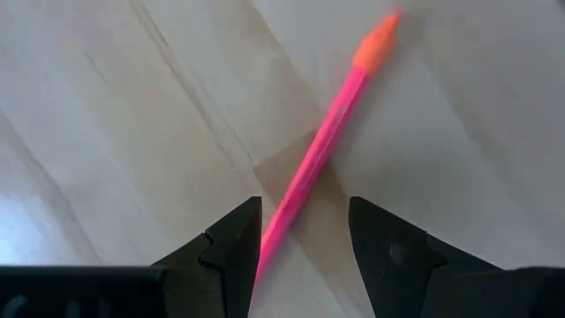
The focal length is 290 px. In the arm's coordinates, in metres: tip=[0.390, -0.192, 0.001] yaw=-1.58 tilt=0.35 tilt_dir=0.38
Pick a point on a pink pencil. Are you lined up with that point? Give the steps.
Pink pencil: pixel (327, 146)
Going straight down, the gripper lands at: (312, 206)
Offset right in the picture: about 0.007 m
Offset up in the picture: about 0.025 m
Picture right, in the arm's axes = (cos(yaw), sin(yaw)) = (cos(-1.58), sin(-1.58)) = (-0.009, -1.000)
Picture up, in the arm's axes = (-sin(yaw), cos(yaw)) = (1.000, -0.009)
Move = offset right * picture right + offset up * picture up = 0.007 * (-0.009, -1.000) + 0.025 * (1.000, -0.009) = (0.025, -0.007) m
Goal = tip + move = (0.390, -0.192) + (0.025, -0.007) = (0.415, -0.199) m
Length of the move = sqrt(0.025^2 + (-0.007)^2) = 0.026 m
Lined up (within 0.02 m)? 0.026 >= 0.02, so no
